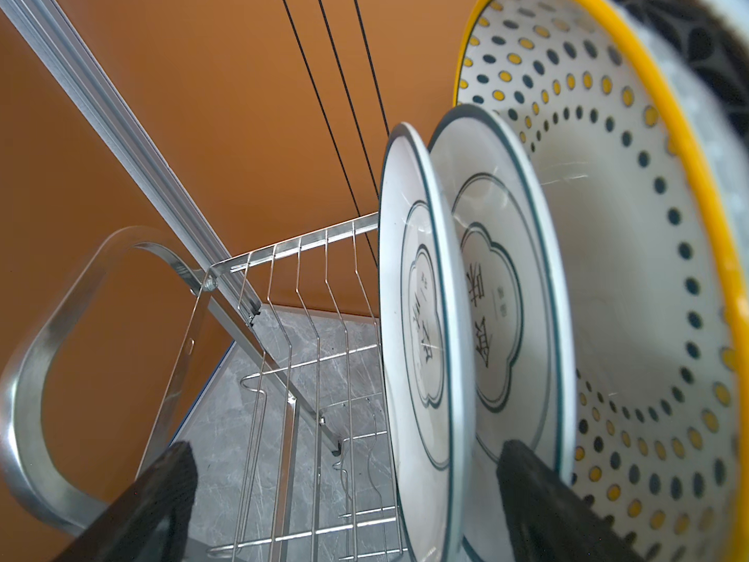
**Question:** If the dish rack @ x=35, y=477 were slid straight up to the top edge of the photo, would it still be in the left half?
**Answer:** Yes.

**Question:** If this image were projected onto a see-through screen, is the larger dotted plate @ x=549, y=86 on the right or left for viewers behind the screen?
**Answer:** Left.

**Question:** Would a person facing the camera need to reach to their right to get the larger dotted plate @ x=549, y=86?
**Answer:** No.

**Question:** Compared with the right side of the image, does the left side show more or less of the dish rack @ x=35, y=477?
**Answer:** More.

